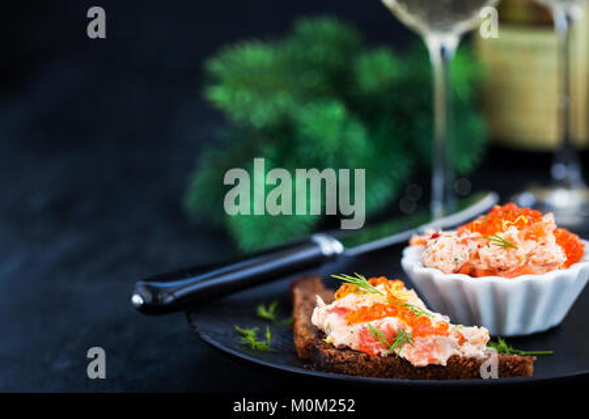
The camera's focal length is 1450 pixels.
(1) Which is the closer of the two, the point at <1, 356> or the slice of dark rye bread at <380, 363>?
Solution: The slice of dark rye bread at <380, 363>, I think.
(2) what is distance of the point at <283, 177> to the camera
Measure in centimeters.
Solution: Around 80.1 cm.
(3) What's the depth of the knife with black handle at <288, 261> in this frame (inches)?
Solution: Its depth is about 26.4 in.
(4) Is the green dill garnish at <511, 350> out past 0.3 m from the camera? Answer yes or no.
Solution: yes
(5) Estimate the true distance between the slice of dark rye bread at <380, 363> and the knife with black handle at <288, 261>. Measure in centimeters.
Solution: approx 11.8 cm
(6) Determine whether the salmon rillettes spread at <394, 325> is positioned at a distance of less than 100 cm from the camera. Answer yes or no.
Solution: yes
